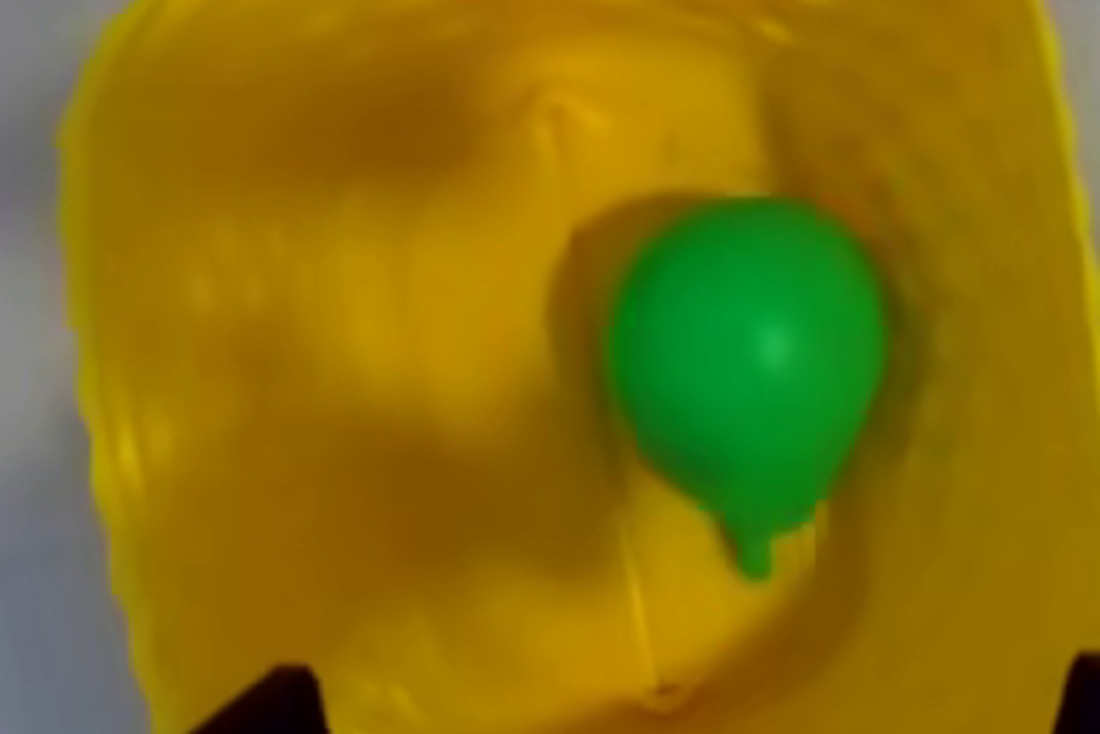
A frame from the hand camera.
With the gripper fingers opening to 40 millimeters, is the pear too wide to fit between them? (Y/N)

Y.

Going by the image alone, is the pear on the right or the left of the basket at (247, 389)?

Right.

